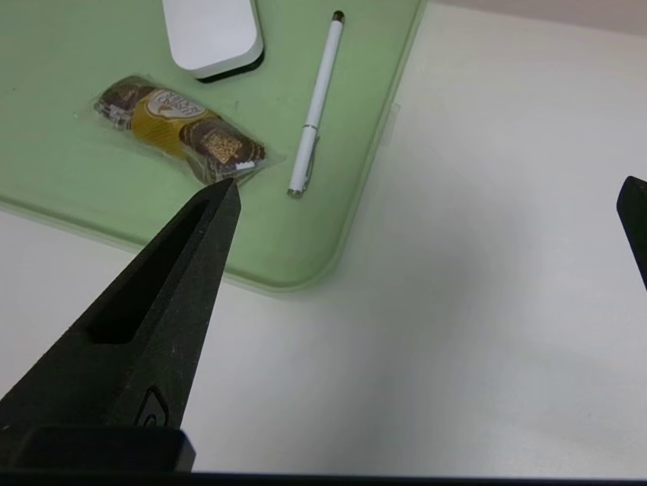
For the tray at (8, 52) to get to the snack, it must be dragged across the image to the right.
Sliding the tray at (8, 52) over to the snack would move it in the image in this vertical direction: down.
